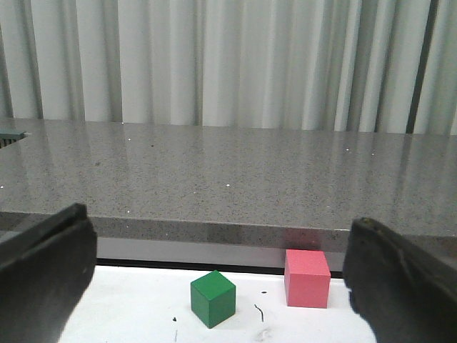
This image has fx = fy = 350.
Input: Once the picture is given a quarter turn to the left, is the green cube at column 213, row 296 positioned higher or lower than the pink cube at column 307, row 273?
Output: lower
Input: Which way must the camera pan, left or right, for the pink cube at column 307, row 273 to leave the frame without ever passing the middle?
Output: left
